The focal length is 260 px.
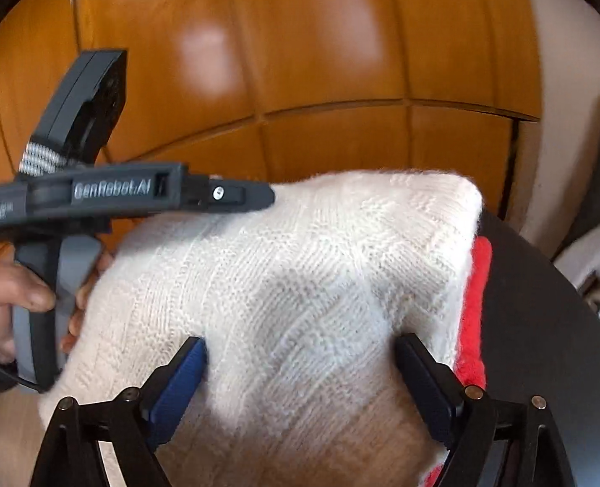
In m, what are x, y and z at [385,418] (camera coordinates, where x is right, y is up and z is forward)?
(0.034, -0.068, 0.079)

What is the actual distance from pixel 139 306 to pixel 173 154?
0.452m

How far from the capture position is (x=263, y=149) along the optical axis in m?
0.496

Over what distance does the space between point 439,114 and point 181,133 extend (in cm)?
57.9

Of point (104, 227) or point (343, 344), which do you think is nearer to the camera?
point (343, 344)

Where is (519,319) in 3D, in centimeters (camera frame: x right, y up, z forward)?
(23.5, -7.6, 19.1)

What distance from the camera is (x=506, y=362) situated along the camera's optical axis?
0.527ft

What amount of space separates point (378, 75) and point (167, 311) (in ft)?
1.830

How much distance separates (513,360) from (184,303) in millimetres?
271

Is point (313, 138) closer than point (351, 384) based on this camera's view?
No

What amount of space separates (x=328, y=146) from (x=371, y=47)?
0.806 ft

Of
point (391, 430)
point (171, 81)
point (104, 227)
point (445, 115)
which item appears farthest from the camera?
point (445, 115)

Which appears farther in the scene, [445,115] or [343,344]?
[445,115]

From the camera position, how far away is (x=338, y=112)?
47.6 centimetres

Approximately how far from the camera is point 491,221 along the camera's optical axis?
0.348 m

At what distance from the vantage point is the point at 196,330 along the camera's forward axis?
0.108 meters

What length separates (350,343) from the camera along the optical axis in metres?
0.099

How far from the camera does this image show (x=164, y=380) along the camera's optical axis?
0.072m

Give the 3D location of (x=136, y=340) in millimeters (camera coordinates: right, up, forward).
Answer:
(-84, -47, 105)

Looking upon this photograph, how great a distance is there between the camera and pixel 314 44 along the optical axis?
0.396m

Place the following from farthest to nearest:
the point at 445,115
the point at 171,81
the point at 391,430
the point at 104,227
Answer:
the point at 445,115 > the point at 171,81 > the point at 104,227 > the point at 391,430

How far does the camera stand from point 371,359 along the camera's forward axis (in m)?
0.096

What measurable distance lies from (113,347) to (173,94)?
1.651ft
